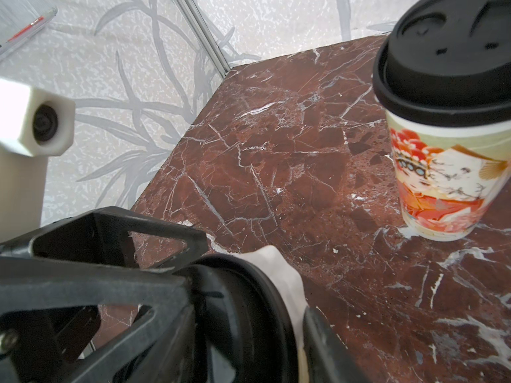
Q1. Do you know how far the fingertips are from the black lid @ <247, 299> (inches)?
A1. My estimate: 0.3 inches.

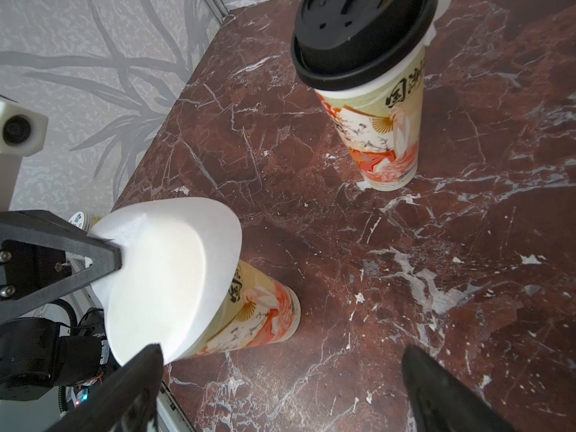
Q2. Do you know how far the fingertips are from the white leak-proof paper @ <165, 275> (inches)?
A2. My estimate: 3.6 inches.

